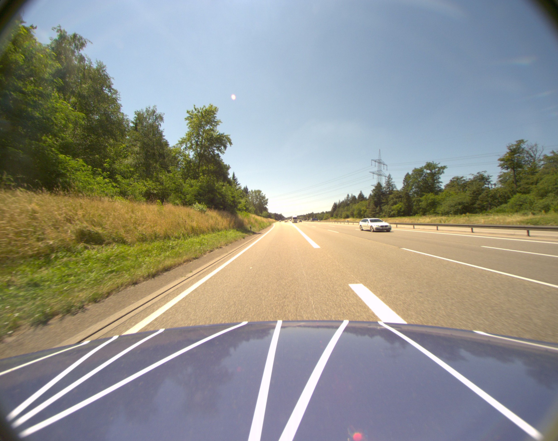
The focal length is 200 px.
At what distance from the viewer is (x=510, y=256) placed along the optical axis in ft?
24.7

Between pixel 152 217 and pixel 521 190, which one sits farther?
pixel 521 190

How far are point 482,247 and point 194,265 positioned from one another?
43.8 ft

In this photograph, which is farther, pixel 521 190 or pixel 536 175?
pixel 521 190

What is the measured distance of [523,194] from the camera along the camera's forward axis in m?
54.0

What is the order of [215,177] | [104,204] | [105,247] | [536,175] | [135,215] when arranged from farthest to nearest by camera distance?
[536,175] → [215,177] → [135,215] → [104,204] → [105,247]

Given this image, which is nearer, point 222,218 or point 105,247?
point 105,247

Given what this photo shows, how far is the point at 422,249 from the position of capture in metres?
9.81

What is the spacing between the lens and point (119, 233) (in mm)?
7277

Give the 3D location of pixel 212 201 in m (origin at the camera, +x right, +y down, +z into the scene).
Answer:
(-9.37, -2.99, 27.09)

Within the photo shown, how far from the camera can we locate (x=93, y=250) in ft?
19.9

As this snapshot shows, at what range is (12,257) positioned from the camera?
4232mm

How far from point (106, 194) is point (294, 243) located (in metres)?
12.2

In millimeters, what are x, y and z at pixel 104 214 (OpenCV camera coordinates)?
(-6916, -329, 7733)

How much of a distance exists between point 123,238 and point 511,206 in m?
83.5

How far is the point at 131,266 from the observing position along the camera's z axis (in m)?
5.89

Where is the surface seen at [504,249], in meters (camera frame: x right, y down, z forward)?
(10.41, 1.24, 9.10)

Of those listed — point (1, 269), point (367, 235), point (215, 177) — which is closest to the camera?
point (1, 269)

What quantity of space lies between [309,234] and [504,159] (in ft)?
273

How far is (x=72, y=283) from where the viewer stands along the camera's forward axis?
440 cm

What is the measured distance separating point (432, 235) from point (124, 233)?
2040 cm

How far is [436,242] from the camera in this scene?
12.1 meters

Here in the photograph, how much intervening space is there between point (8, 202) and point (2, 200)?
0.83 m
